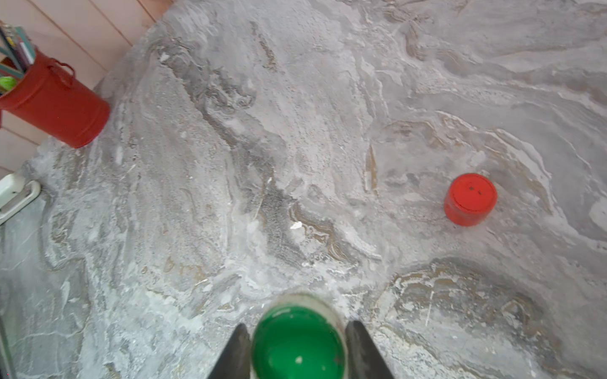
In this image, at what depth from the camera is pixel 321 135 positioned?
330 millimetres

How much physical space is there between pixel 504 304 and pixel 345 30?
1.116 feet

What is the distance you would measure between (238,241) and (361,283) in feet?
0.451

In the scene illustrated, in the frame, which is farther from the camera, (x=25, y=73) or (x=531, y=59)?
(x=25, y=73)

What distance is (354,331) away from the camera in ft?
0.288

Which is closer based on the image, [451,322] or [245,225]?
[451,322]

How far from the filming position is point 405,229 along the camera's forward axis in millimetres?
265

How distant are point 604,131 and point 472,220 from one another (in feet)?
0.456

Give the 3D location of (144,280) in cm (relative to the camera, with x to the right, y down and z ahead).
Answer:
(-18.6, 9.8, 33.2)

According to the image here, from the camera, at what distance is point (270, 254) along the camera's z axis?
0.970ft

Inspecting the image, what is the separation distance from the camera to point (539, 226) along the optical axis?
0.765ft

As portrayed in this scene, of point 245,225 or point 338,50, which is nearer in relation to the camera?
point 245,225

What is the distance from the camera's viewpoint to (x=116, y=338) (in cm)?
31.5

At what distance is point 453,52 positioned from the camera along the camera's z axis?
31.5cm

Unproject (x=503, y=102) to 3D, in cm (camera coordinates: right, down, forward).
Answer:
(19.8, -8.1, 27.8)

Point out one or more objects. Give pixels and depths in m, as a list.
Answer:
- capped red jar [471,197]: 0.224 m

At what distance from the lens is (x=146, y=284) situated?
1.079ft

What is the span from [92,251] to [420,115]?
0.436m
